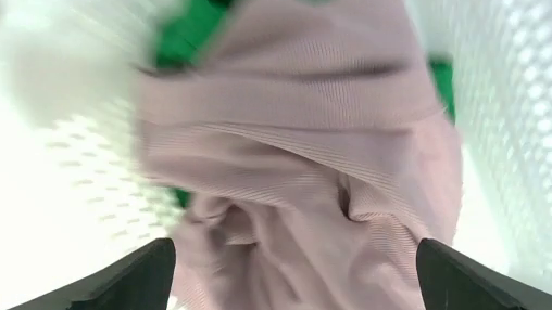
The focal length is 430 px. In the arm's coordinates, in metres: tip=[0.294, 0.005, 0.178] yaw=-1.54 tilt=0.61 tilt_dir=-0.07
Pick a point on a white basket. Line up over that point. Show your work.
White basket: at (502, 2)
Where the gripper would land: (286, 200)
Error right in the image ≈ 0.117 m
Error up in the image ≈ 0.097 m
Image right, in the arm's axes = (cos(yaw), sin(yaw)) = (cos(-1.54), sin(-1.54)) = (0.031, -1.000)
Image up, in the arm's axes = (-sin(yaw), cos(yaw)) = (1.000, 0.031)
Move = error right * image right + error up * image up = 0.117 * (0.031, -1.000) + 0.097 * (1.000, 0.031) = (0.101, -0.114) m
New position = tip + move = (0.294, 0.005) + (0.101, -0.114) = (0.395, -0.109) m
Length of the move = sqrt(0.101^2 + (-0.114)^2) = 0.152 m
Already lined up (within 0.02 m)? 0.152 >= 0.02, so no
